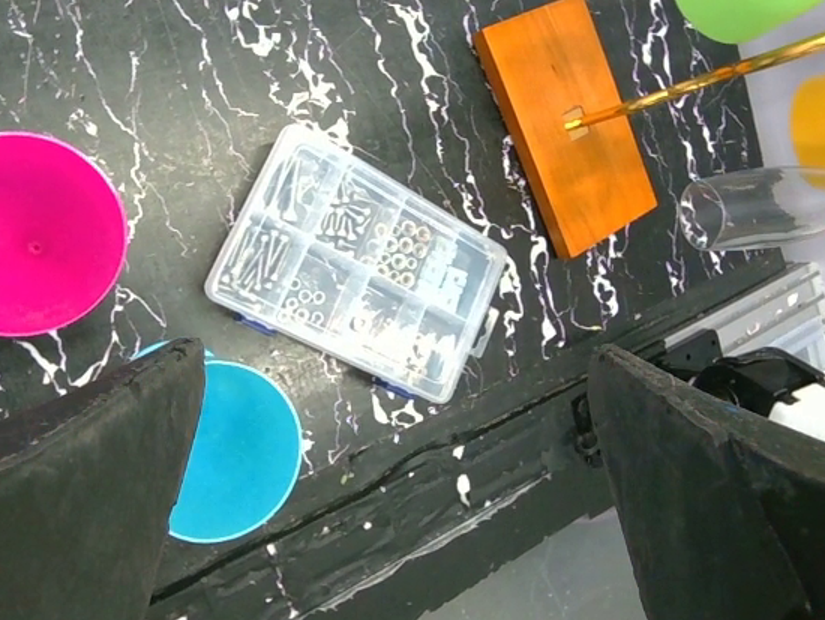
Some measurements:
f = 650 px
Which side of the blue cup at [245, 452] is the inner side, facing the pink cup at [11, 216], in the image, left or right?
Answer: left
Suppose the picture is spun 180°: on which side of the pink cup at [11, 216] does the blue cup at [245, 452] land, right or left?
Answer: left
